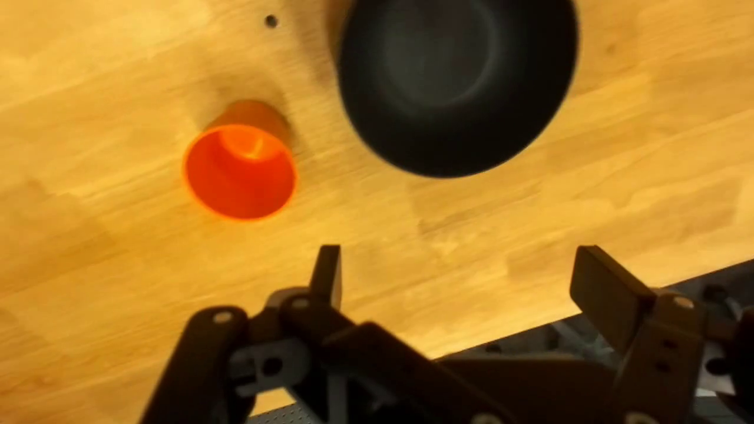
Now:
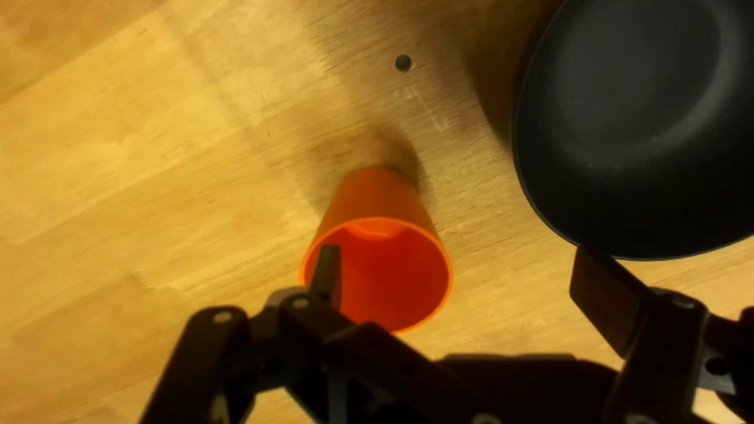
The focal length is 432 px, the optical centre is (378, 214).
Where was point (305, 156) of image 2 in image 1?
[192, 87]
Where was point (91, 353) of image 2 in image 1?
out of view
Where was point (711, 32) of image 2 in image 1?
[486, 25]
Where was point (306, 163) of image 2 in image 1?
[193, 93]
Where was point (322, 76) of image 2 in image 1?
[207, 23]
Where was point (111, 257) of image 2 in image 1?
[13, 162]
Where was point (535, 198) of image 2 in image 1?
[356, 128]
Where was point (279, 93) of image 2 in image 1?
[171, 32]
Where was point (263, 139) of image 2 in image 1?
[157, 70]
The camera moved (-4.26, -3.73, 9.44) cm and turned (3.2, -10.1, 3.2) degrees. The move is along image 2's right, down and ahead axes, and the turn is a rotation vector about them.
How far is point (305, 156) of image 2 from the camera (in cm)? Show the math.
In image 1: (192, 87)
Lens distortion: small
Corrected for the turn = (192, 87) rotated by (-3.2, 10.1, -3.2) degrees = (273, 127)
Shift in x = 273 − 305 = -32 px
Pixels from centre = 273 − 378 = -105 px
Depth = (focal length × move right − pixels from centre × move ahead) / shift = (432 × (-4.26) − (-105) × 9.44) / (-32) = (-1840.32 − (-991.2)) / (-32) = -849.12 / (-32) = 26.5 cm
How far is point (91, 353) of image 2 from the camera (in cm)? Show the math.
In image 1: out of view, so can't triangulate
Depth by eye ≈ 36.6 cm
